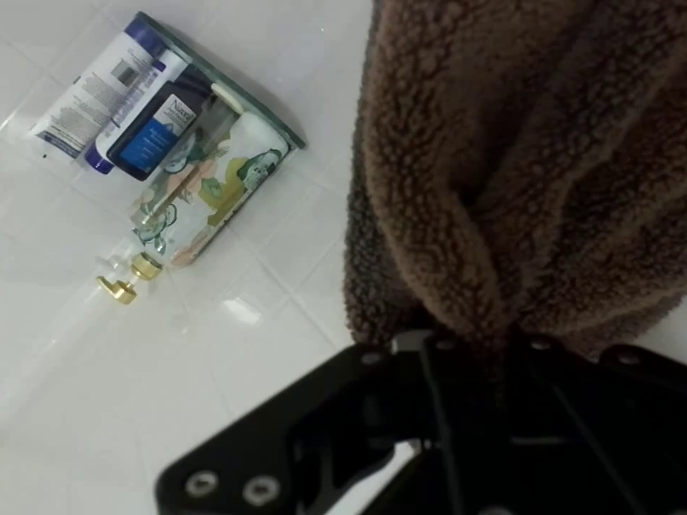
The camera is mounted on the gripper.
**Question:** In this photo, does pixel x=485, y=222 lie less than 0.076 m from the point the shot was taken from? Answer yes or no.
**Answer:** No.

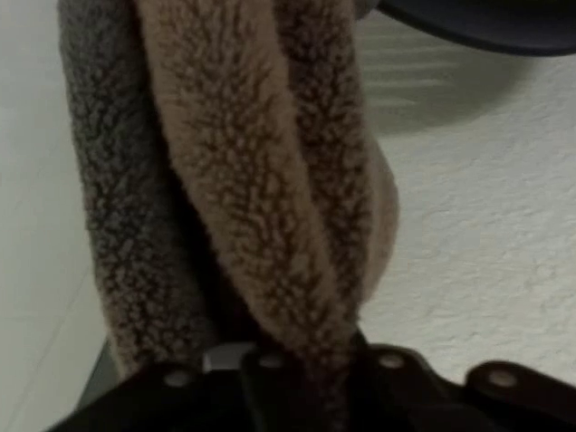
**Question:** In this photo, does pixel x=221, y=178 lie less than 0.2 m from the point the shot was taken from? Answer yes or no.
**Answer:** Yes.

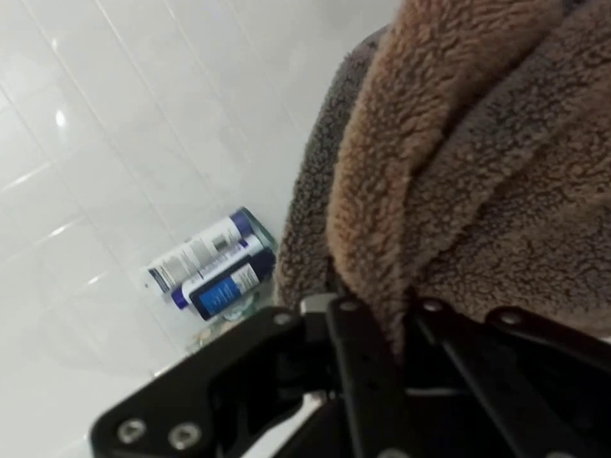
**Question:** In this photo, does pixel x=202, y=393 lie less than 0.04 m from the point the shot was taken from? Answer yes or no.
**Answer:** No.

